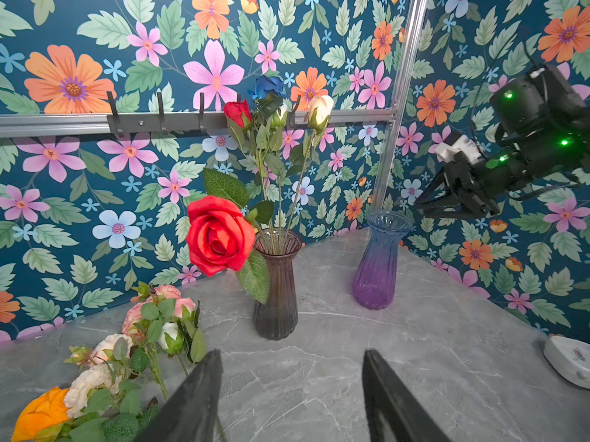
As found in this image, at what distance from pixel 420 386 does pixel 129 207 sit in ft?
2.260

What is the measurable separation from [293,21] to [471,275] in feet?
2.791

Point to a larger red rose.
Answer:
[219, 233]

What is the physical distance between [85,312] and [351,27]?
928 mm

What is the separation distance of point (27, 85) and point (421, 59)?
92.8cm

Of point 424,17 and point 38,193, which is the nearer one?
point 38,193

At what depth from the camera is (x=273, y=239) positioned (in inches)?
19.35

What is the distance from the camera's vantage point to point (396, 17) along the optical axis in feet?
2.343

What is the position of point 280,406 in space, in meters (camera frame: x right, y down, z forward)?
(-0.025, 0.304, 0.429)

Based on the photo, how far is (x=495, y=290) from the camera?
736 millimetres

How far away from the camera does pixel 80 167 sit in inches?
18.58

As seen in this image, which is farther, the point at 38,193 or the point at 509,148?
the point at 38,193

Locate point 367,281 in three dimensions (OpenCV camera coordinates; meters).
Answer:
(0.181, 0.143, 0.619)

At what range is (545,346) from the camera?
1.774ft

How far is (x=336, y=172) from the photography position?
84.4 cm

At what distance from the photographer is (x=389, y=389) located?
0.234 ft

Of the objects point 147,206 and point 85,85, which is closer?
point 85,85

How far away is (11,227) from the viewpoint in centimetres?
44.8
